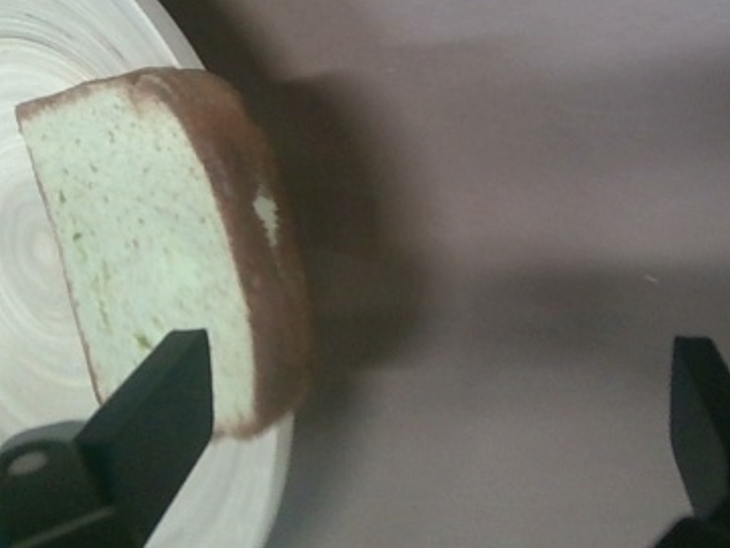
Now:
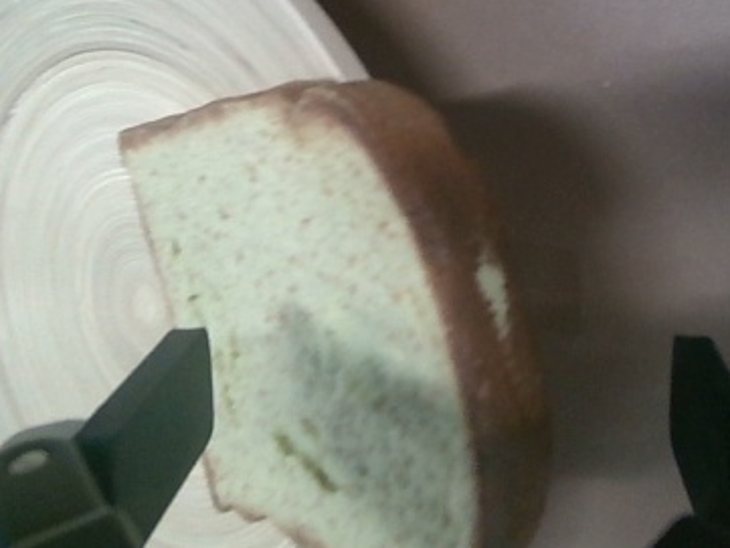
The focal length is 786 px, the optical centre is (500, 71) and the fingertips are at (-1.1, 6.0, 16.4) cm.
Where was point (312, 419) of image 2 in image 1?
[158, 317]
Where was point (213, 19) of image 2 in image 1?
[89, 16]
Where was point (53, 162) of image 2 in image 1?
out of view
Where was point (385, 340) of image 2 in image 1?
[197, 251]
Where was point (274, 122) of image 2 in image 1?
[122, 98]
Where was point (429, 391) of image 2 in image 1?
[223, 283]
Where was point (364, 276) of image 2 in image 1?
[183, 207]
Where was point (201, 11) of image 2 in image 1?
[80, 9]
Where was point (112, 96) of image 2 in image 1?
[11, 75]
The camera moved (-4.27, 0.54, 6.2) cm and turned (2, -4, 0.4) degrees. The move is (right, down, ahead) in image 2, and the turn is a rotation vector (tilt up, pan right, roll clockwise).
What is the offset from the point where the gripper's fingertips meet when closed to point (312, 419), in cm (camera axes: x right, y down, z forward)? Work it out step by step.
Same point in image 1: (158, 317)
Lens distortion: small
Corrected for the turn = (158, 317) rotated by (-2, 4, -0.4) degrees = (220, 342)
Shift in x = 220 - 312 = -92 px
Pixels from centre = 220 - 500 = -280 px
Depth = (focal length · move right - pixels from centre · move ahead) / shift = (786 · (-4.27) - (-280) · 6.2) / (-92) = (-3356.22 - (-1736)) / (-92) = -1620.22 / (-92) = 17.6 cm
Right of the camera = (x - centre x) · depth / focal length = (312 - 500) · 17.6 / 786 = -4.2 cm
Down from the camera = (y - centre y) · depth / focal length = (419 - 71) · 17.6 / 786 = 7.8 cm
Offset = (right, down, depth) - fingertips = (-4.2, 7.8, 17.6) - (-1.1, 6.0, 16.4) = (-3.1, 1.8, 1.2) cm
Between the fingers? no
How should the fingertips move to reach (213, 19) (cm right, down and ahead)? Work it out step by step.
Same point in image 1: (89, 16)
Lens distortion: small
Corrected for the turn = (89, 16) rotated by (-2, 4, -0.4) degrees = (157, 47)
Shift in x = 157 - 213 = -56 px
Pixels from centre = 157 - 500 = -343 px
Depth = (focal length · move right - pixels from centre · move ahead) / shift = (786 · (-4.27) - (-343) · 6.2) / (-56) = (-3356.22 - (-2126.6)) / (-56) = -1229.62 / (-56) = 22.0 cm
Right of the camera = (x - centre x) · depth / focal length = (213 - 500) · 22.0 / 786 = -8.0 cm
Down from the camera = (y - centre y) · depth / focal length = (19 - 71) · 22.0 / 786 = -1.5 cm
Offset = (right, down, depth) - fingertips = (-8.0, -1.5, 22.0) - (-1.1, 6.0, 16.4) = (-6.9, -7.5, 5.6) cm
Between the fingers? no
